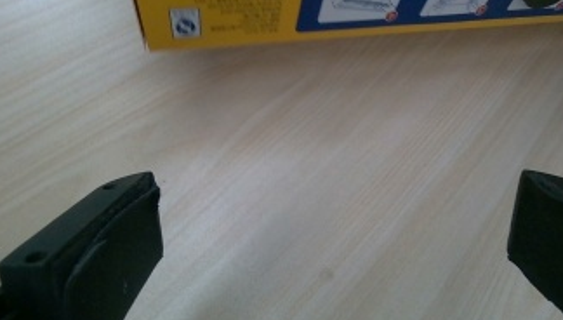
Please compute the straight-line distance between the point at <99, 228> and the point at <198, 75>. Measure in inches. 5.7 in
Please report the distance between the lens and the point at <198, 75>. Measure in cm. 20.3 cm
